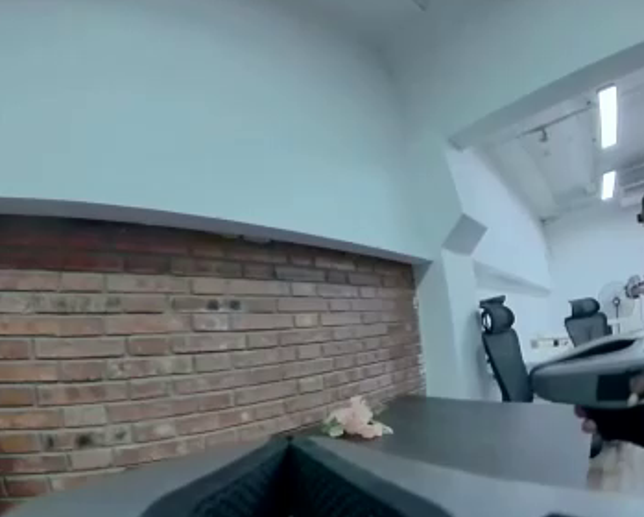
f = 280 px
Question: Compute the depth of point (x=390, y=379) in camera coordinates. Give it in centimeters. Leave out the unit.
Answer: 119.0

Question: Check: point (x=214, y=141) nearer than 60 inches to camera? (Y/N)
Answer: Y

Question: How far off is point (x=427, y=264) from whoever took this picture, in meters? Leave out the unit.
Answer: 1.470

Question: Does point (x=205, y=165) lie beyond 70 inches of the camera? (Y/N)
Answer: N

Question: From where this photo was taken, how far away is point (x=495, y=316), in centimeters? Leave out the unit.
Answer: 142.5

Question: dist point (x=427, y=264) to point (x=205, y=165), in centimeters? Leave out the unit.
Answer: 118.3

